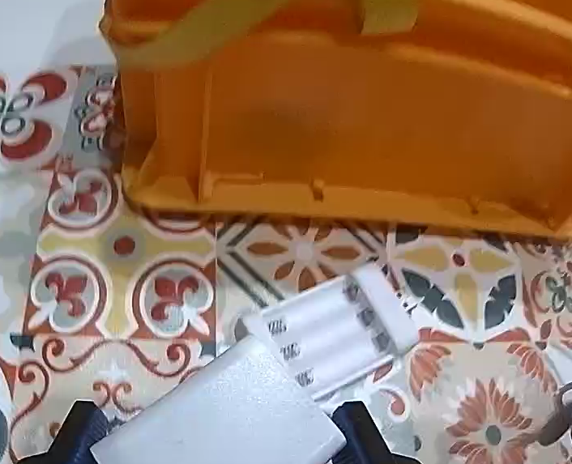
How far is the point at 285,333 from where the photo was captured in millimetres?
222

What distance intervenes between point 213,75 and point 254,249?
0.100 meters

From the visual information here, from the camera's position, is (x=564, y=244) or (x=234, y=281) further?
(x=564, y=244)

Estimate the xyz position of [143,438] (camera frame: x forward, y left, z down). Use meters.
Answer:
(0.095, 0.029, 0.043)

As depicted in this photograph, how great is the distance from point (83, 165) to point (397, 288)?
0.611 ft

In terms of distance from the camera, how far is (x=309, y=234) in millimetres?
266

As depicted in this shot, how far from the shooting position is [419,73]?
188mm

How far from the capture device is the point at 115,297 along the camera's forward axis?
0.226m

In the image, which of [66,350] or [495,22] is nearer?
[495,22]

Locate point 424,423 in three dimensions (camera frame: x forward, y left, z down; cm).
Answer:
(21.9, -6.8, 8.9)

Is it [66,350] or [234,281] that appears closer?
[66,350]

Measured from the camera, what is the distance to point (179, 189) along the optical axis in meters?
0.247

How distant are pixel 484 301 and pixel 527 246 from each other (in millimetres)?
62

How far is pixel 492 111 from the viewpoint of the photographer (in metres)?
0.212

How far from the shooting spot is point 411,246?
0.903ft

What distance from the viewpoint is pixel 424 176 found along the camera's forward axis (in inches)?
10.24

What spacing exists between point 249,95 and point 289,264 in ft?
0.298

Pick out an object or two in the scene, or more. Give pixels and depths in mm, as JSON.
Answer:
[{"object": "white plug adapter", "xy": [224, 456], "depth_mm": 96}]
